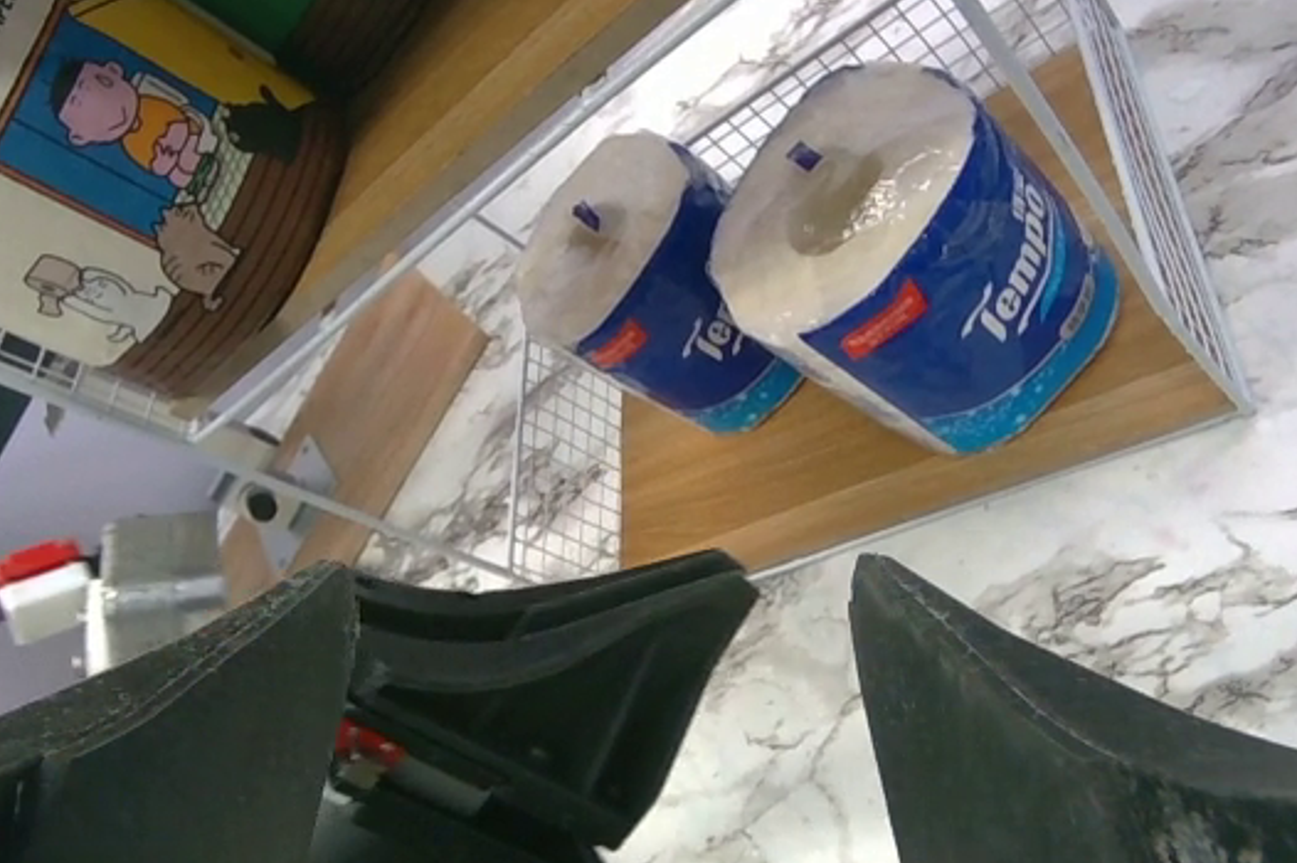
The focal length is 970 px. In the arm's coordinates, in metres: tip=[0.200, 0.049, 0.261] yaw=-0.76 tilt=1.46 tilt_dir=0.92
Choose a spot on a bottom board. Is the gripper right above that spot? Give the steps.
Bottom board: at (819, 477)
Going straight down, the gripper lands at: (1178, 809)
Error right in the picture ≈ -0.104 m
Error up in the picture ≈ 0.157 m
Picture right, in the arm's axes = (cos(yaw), sin(yaw)) = (cos(-0.76), sin(-0.76)) = (0.725, -0.689)
Picture up, in the arm's axes = (-sin(yaw), cos(yaw)) = (0.689, 0.725)
Move = error right * picture right + error up * picture up = -0.104 * (0.725, -0.689) + 0.157 * (0.689, 0.725) = (0.033, 0.185) m
Goal = tip + move = (0.200, 0.049) + (0.033, 0.185) = (0.233, 0.234) m
Length of the move = sqrt(0.033^2 + 0.185^2) = 0.188 m
Lined up (within 0.02 m)? 0.188 >= 0.02, so no
